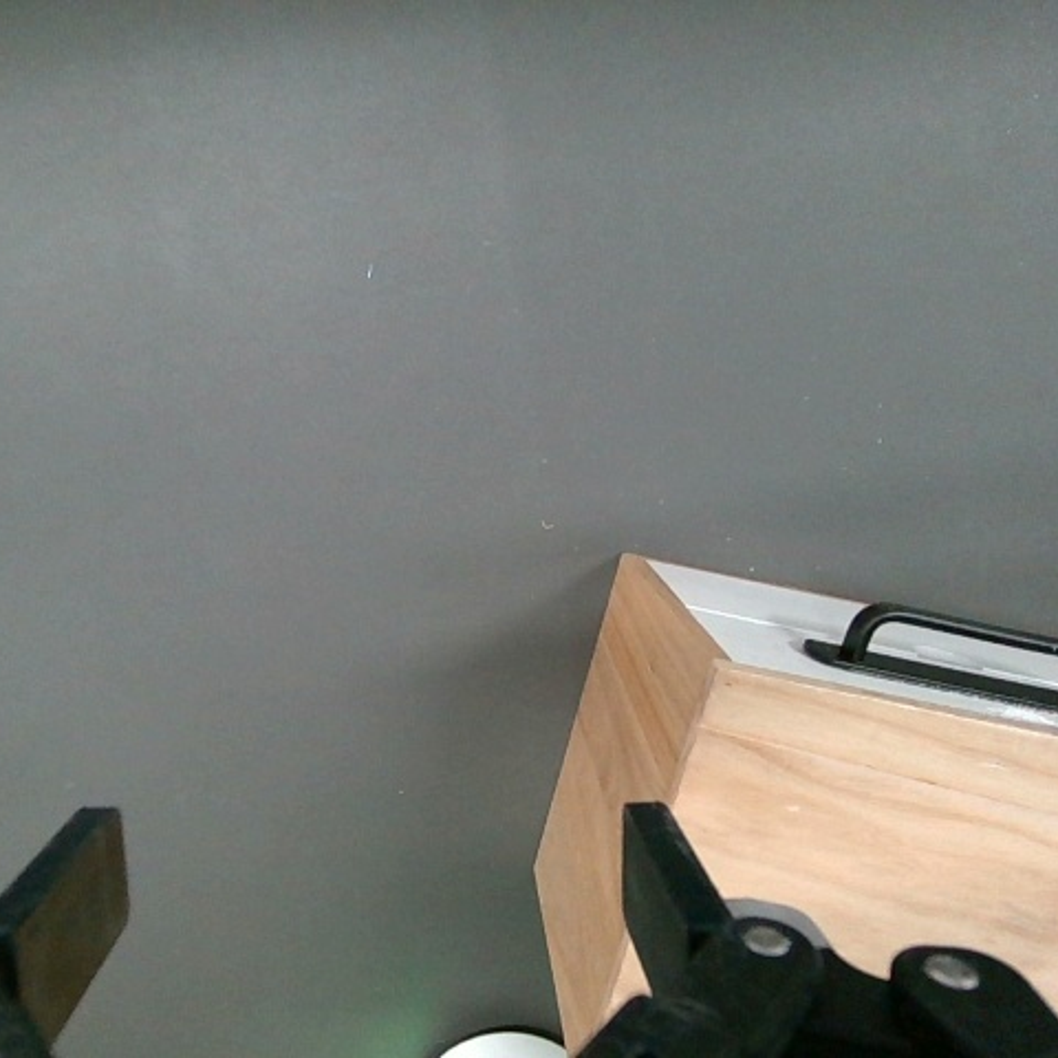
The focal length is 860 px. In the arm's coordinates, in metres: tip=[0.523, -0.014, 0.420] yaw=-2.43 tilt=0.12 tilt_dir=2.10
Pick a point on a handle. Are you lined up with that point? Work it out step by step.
Handle: at (953, 624)
Spot straight below the gripper: (428, 501)
Error right in the picture ≈ 0.267 m
Error up in the picture ≈ -0.039 m
Picture right, in the arm's axes = (cos(yaw), sin(yaw)) = (cos(-2.43), sin(-2.43)) = (-0.757, -0.653)
Picture up, in the arm's axes = (-sin(yaw), cos(yaw)) = (0.653, -0.757)
Move = error right · picture right + error up · picture up = 0.267 · (-0.757, -0.653) + (-0.039) · (0.653, -0.757) = (-0.228, -0.145) m
New position = tip + move = (0.523, -0.014) + (-0.228, -0.145) = (0.295, -0.159) m
Distance to move = √((-0.228)² + (-0.145)²) = 0.270 m
Lined up (within 0.02 m)? 0.270 ≥ 0.02, so no
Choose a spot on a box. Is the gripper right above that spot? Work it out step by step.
Box: at (865, 849)
Spot straight below the gripper: (428, 501)
Error right in the picture ≈ 0.212 m
Error up in the picture ≈ -0.138 m
Picture right, in the arm's axes = (cos(yaw), sin(yaw)) = (cos(-2.43), sin(-2.43)) = (-0.757, -0.653)
Picture up, in the arm's axes = (-sin(yaw), cos(yaw)) = (0.653, -0.757)
Move = error right · picture right + error up · picture up = 0.212 · (-0.757, -0.653) + (-0.138) · (0.653, -0.757) = (-0.251, -0.034) m
New position = tip + move = (0.523, -0.014) + (-0.251, -0.034) = (0.272, -0.048) m
Distance to move = √((-0.251)² + (-0.034)²) = 0.253 m
Lined up (within 0.02 m)? 0.253 ≥ 0.02, so no
